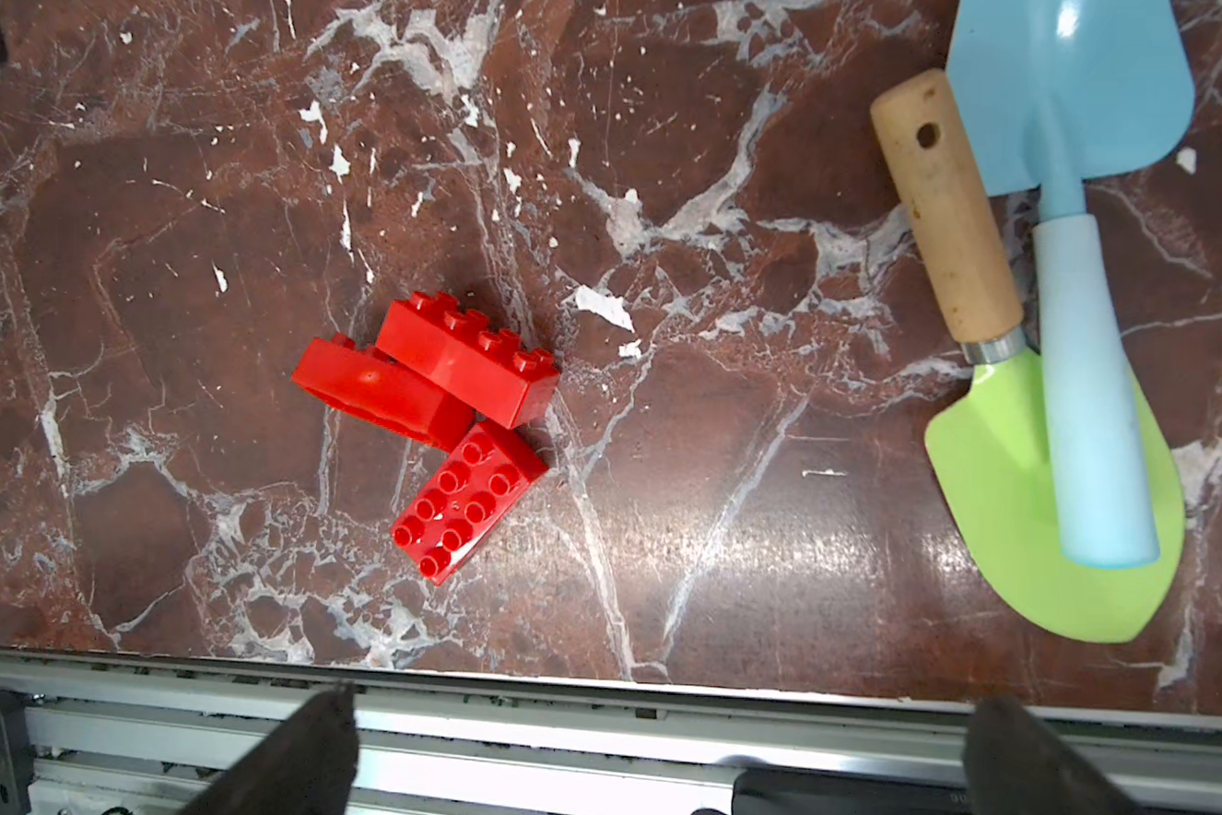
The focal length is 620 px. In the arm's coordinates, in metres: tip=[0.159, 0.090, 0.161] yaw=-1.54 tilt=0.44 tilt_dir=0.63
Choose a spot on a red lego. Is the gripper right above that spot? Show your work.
Red lego: pixel (493, 465)
Spot straight below the gripper: (748, 460)
Error right in the picture ≈ -0.099 m
Error up in the picture ≈ -0.003 m
Picture right, in the arm's axes = (cos(yaw), sin(yaw)) = (cos(-1.54), sin(-1.54)) = (0.031, -1.000)
Picture up, in the arm's axes = (-sin(yaw), cos(yaw)) = (1.000, 0.031)
Move = error right × picture right + error up × picture up = -0.099 × (0.031, -1.000) + (-0.003) × (1.000, 0.031) = (-0.006, 0.099) m
Target = tip + move = (0.159, 0.090) + (-0.006, 0.099) = (0.153, 0.189) m
Length of the move = √((-0.006)² + 0.099²) = 0.099 m
Lined up (within 0.02 m)? 0.099 ≥ 0.02, so no
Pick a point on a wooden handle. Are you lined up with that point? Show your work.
Wooden handle: pixel (917, 123)
Spot straight below the gripper: (748, 460)
Error right in the picture ≈ 0.051 m
Error up in the picture ≈ 0.107 m
Picture right, in the arm's axes = (cos(yaw), sin(yaw)) = (cos(-1.54), sin(-1.54)) = (0.031, -1.000)
Picture up, in the arm's axes = (-sin(yaw), cos(yaw)) = (1.000, 0.031)
Move = error right × picture right + error up × picture up = 0.051 × (0.031, -1.000) + 0.107 × (1.000, 0.031) = (0.109, -0.048) m
Target = tip + move = (0.159, 0.090) + (0.109, -0.048) = (0.268, 0.042) m
Length of the move = √(0.109² + (-0.048)²) = 0.119 m
Lined up (within 0.02 m)? 0.119 ≥ 0.02, so no
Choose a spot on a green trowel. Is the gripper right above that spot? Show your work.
Green trowel: pixel (991, 434)
Spot straight below the gripper: (748, 460)
Error right in the picture ≈ 0.084 m
Error up in the picture ≈ 0.015 m
Picture right, in the arm's axes = (cos(yaw), sin(yaw)) = (cos(-1.54), sin(-1.54)) = (0.031, -1.000)
Picture up, in the arm's axes = (-sin(yaw), cos(yaw)) = (1.000, 0.031)
Move = error right × picture right + error up × picture up = 0.084 × (0.031, -1.000) + 0.015 × (1.000, 0.031) = (0.018, -0.084) m
Target = tip + move = (0.159, 0.090) + (0.018, -0.084) = (0.177, 0.006) m
Length of the move = √(0.018² + (-0.084)²) = 0.086 m
Lined up (within 0.02 m)? 0.086 ≥ 0.02, so no
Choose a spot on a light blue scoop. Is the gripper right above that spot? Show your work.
Light blue scoop: pixel (1071, 73)
Spot straight below the gripper: (748, 460)
Error right in the picture ≈ 0.100 m
Error up in the picture ≈ 0.126 m
Picture right, in the arm's axes = (cos(yaw), sin(yaw)) = (cos(-1.54), sin(-1.54)) = (0.031, -1.000)
Picture up, in the arm's axes = (-sin(yaw), cos(yaw)) = (1.000, 0.031)
Move = error right × picture right + error up × picture up = 0.100 × (0.031, -1.000) + 0.126 × (1.000, 0.031) = (0.129, -0.096) m
Target = tip + move = (0.159, 0.090) + (0.129, -0.096) = (0.288, -0.006) m
Length of the move = √(0.129² + (-0.096)²) = 0.161 m
Lined up (within 0.02 m)? 0.161 ≥ 0.02, so no
